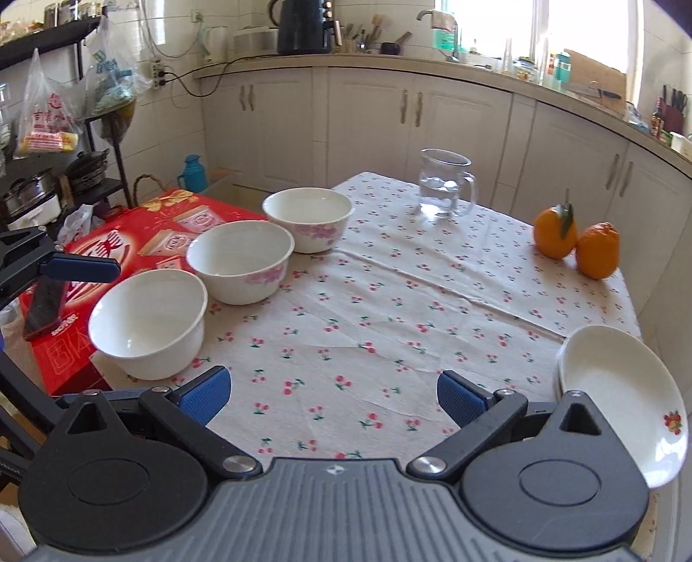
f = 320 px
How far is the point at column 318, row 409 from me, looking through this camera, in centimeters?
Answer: Roughly 23.6 cm
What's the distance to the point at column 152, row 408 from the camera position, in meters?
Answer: Roughly 0.078 m
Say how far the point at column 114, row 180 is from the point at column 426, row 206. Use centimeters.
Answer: Roughly 127.9 cm
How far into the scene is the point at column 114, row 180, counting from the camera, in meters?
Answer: Roughly 1.067 m
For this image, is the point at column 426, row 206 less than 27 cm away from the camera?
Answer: No
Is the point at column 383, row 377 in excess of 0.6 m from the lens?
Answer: No
